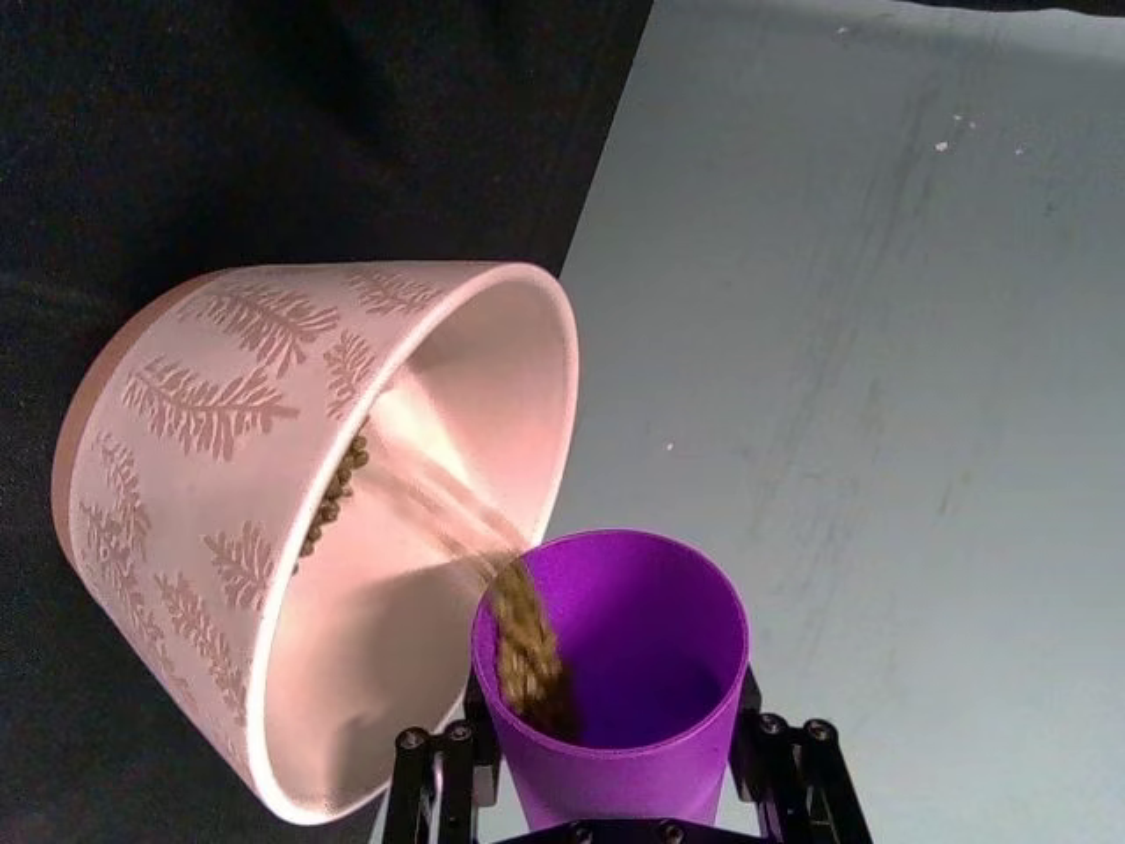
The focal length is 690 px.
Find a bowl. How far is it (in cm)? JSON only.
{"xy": [195, 440], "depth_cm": 12.0}
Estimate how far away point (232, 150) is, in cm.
16.2
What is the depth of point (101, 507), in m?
0.13
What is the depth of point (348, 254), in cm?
21.2
